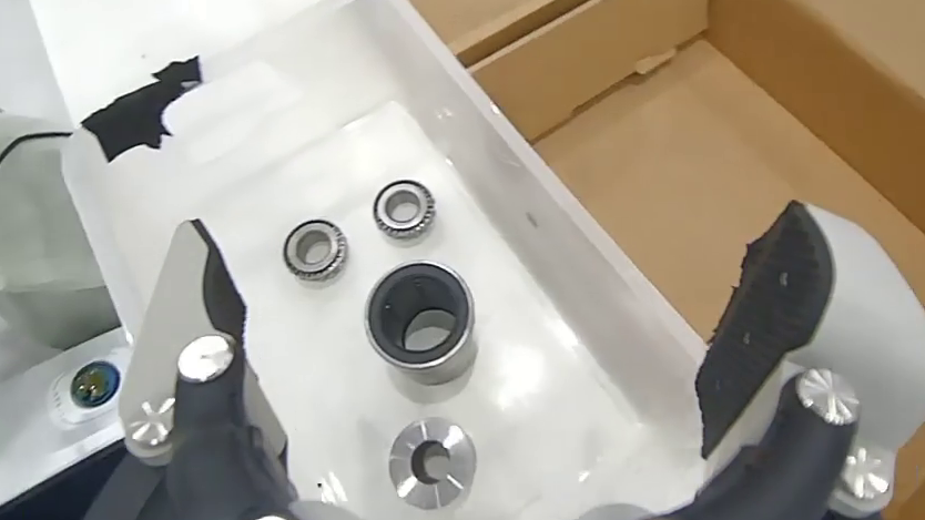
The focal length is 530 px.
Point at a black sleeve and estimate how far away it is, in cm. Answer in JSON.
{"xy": [420, 325], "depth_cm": 29.8}
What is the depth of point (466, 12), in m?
0.412
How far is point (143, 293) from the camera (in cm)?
23.8
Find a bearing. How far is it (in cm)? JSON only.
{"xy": [316, 252], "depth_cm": 32.9}
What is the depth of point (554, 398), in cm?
28.9
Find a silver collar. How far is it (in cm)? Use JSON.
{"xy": [430, 462], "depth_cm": 24.3}
